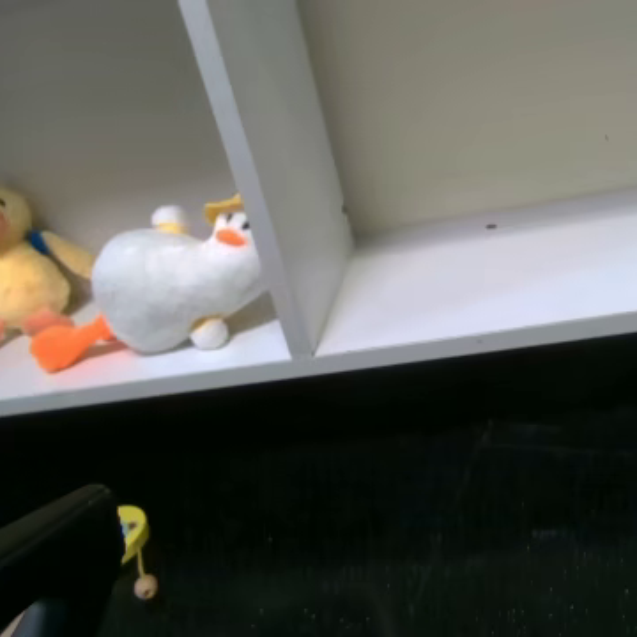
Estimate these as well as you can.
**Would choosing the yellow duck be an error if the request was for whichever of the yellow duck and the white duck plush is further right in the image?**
Yes.

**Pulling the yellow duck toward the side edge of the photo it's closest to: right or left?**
Left.

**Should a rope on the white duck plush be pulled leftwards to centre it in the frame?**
No.

